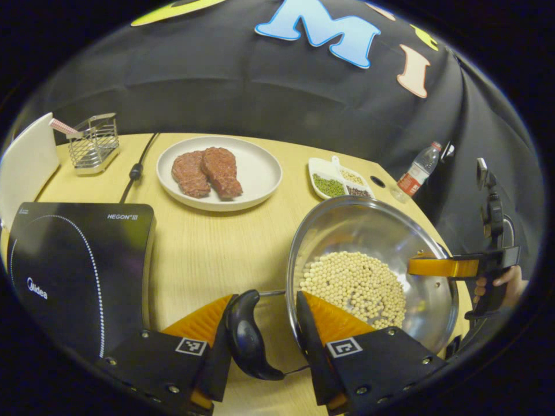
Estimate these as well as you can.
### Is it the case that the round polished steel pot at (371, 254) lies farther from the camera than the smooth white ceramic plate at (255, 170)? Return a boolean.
False

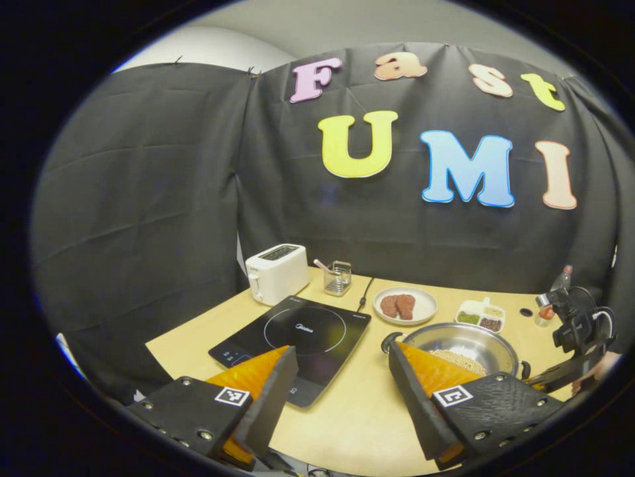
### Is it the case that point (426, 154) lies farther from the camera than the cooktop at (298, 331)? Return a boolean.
True

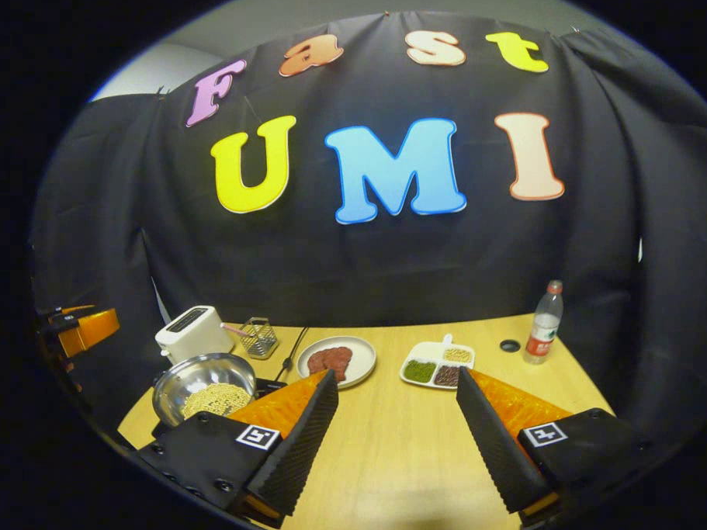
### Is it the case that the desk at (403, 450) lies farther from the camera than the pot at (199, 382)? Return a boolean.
False

